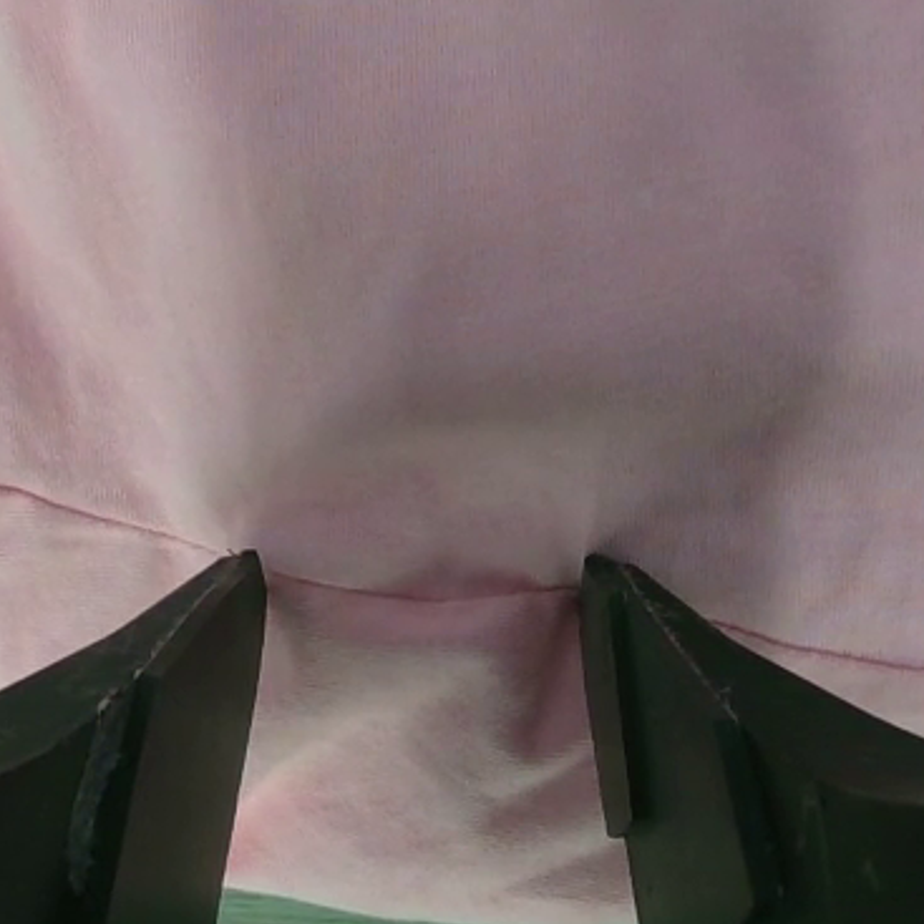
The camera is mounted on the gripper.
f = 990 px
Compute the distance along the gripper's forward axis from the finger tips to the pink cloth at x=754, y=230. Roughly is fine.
0.02 m
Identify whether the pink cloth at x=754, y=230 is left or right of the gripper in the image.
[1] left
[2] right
2
